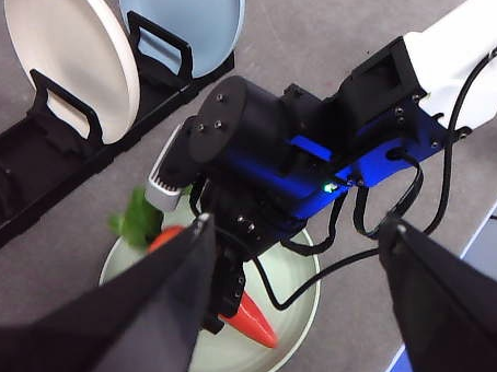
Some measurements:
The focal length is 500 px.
**Question:** How far are the pincers' tips from the green plate @ x=291, y=333 in inches?
**Answer:** Roughly 13.9 in.

